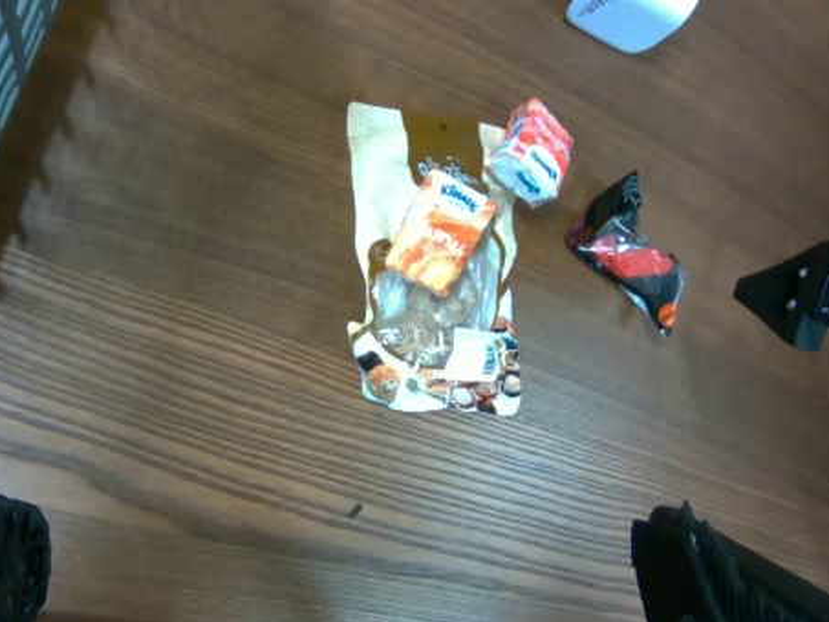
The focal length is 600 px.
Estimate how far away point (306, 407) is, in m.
0.430
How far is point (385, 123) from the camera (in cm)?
43.8
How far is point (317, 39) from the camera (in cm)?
42.9
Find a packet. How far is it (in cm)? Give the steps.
Position in the image: (436, 346)
Opposite edges: (434, 117), (434, 408)
Apparent size = 408 - 117 = 291 px
Real size ≈ 22.2 cm
Depth = focal length · real size / apparent size = 600 · 22.2 / 291 = 45.8 cm
